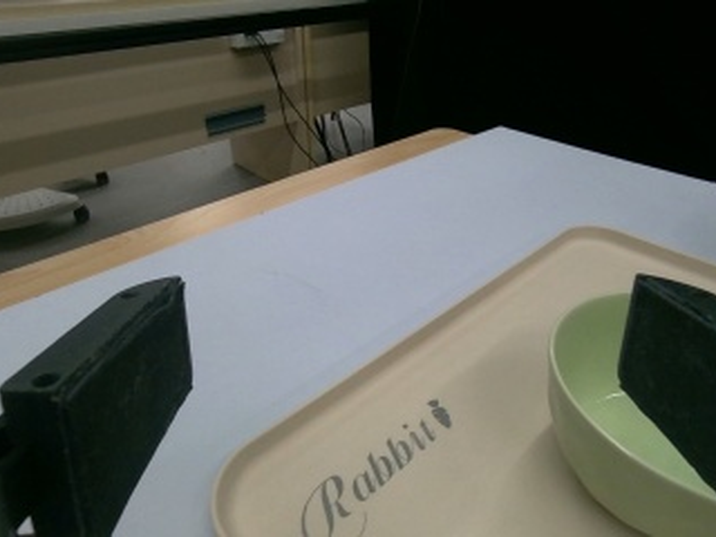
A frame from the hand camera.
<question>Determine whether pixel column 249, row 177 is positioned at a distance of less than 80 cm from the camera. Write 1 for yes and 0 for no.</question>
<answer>0</answer>
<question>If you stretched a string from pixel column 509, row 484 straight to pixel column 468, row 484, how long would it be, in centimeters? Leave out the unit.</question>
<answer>1.9</answer>
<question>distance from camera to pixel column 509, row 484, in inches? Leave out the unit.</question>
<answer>9.1</answer>
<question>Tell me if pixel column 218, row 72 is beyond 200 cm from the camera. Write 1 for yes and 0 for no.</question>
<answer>0</answer>
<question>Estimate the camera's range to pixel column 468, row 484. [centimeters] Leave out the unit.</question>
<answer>23.0</answer>
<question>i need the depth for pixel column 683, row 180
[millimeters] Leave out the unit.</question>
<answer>530</answer>
